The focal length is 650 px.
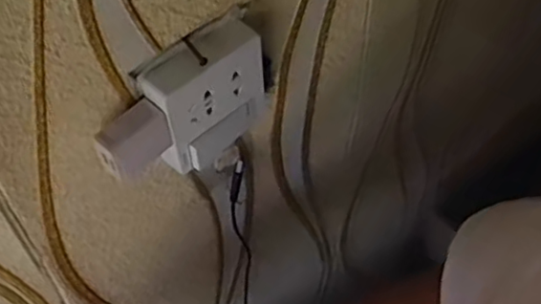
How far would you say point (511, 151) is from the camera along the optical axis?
123.1 cm

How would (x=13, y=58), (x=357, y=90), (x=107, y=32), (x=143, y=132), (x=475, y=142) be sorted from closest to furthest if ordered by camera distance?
1. (x=13, y=58)
2. (x=107, y=32)
3. (x=143, y=132)
4. (x=357, y=90)
5. (x=475, y=142)

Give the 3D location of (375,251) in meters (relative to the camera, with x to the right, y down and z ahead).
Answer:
(0.152, 0.145, 0.948)

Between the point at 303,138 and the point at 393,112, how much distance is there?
6.83 inches

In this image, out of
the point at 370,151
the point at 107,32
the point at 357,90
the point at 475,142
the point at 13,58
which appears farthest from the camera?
the point at 475,142

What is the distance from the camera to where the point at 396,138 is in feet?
2.689

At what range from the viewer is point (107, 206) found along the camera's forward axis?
19.47 inches

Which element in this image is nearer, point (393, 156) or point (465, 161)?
point (393, 156)

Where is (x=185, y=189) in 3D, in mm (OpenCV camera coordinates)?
(-73, 33, 560)

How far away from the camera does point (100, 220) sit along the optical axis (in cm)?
50.0

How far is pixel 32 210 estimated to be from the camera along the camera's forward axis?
438 millimetres

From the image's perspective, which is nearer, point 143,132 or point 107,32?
point 107,32

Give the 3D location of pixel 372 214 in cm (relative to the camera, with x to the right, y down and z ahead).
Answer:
(14.0, 8.6, 89.5)

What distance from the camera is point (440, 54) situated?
99.5 centimetres

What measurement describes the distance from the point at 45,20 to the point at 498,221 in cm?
32.2

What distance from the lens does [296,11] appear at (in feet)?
1.661

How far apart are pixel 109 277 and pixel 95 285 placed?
1.4cm

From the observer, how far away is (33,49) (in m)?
0.357

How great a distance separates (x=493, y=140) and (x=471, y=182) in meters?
0.115

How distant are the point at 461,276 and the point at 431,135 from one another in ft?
2.510

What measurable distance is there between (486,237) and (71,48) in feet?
0.972

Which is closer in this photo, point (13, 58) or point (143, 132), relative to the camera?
point (13, 58)

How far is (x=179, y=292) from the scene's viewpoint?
0.670 metres
